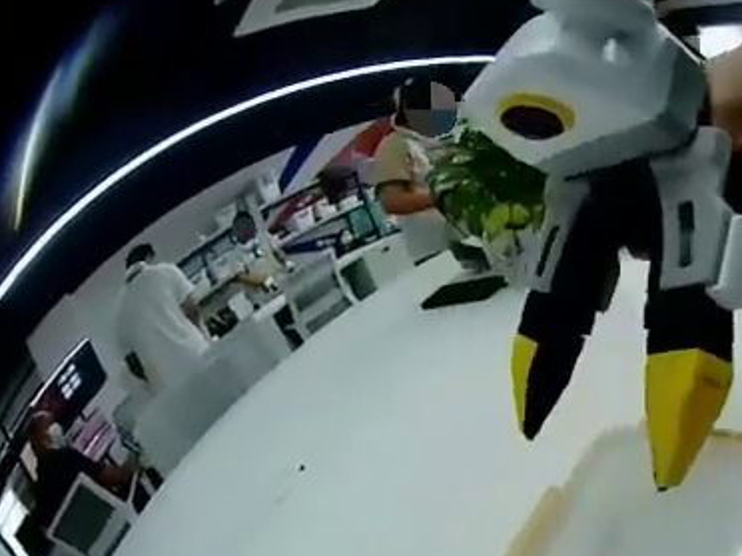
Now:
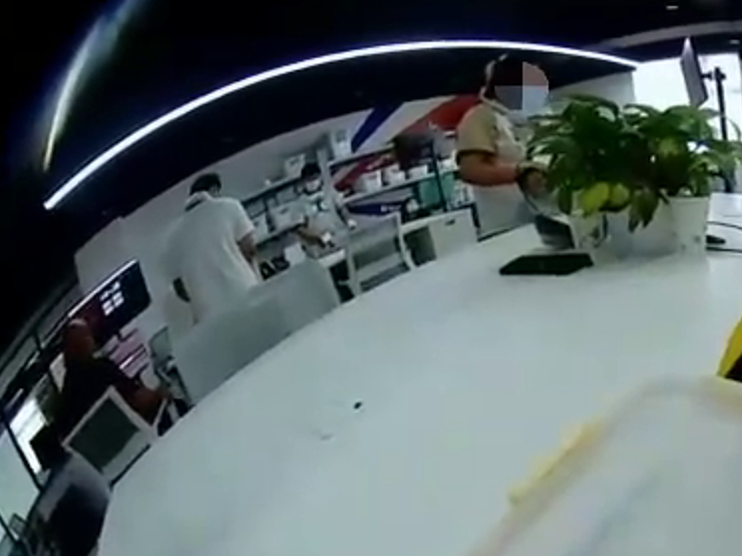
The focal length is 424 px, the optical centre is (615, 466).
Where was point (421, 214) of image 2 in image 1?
[356, 244]
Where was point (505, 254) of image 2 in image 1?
[428, 285]
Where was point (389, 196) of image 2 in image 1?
[324, 230]
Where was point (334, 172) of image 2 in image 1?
[266, 216]
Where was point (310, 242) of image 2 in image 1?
[253, 288]
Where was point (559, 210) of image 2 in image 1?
[471, 233]
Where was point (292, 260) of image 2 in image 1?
[237, 310]
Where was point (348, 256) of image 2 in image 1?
[289, 300]
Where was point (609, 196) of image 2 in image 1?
[510, 216]
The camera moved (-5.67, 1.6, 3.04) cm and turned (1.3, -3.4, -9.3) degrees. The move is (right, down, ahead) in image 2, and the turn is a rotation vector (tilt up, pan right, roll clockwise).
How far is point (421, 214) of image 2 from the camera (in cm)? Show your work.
Match in image 1: (356, 244)
Lens distortion: too large to triangulate
Depth by eye ≈ 356.8 cm
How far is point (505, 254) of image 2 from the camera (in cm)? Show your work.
Match in image 1: (428, 285)
Lens distortion: too large to triangulate
Depth by eye ≈ 86.8 cm
